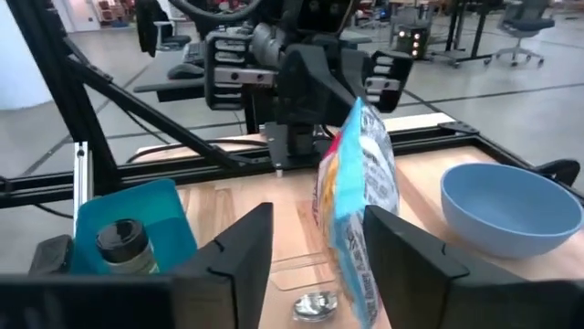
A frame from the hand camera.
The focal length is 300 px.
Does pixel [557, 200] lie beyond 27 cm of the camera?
Yes
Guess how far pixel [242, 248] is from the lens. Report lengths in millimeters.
70
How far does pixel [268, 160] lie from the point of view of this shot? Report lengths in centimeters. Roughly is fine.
57
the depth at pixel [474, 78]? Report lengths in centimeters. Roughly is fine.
396
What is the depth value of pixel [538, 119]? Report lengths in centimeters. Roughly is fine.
280
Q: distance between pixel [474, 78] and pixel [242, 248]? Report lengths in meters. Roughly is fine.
4.75
